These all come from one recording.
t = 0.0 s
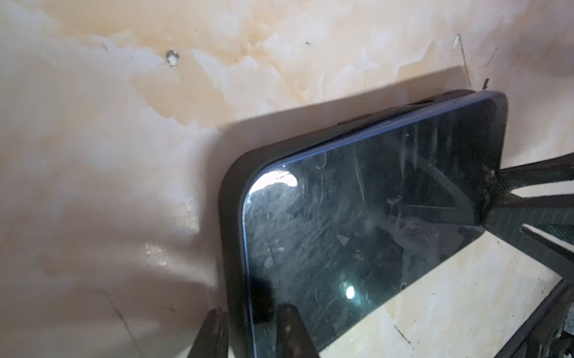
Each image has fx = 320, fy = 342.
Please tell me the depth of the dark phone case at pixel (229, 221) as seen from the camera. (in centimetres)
about 8.7 centimetres

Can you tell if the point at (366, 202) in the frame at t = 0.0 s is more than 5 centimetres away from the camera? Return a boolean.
true

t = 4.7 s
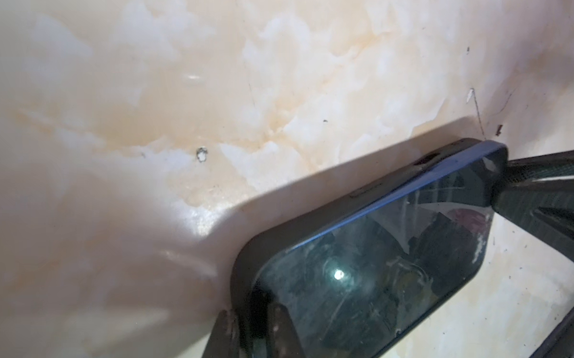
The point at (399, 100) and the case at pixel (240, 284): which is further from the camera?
the point at (399, 100)

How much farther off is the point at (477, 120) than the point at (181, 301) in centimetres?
about 8.4 centimetres

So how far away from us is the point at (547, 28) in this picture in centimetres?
about 20.5 centimetres

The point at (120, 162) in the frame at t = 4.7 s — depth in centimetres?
about 7.3 centimetres

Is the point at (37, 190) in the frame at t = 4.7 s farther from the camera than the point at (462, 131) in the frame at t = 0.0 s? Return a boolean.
false

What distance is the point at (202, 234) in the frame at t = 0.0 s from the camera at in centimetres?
about 9.3 centimetres

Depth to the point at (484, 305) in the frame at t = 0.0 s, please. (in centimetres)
about 25.9 centimetres

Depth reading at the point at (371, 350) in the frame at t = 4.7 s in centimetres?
about 14.3 centimetres

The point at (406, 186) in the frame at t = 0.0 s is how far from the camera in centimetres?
about 12.7 centimetres

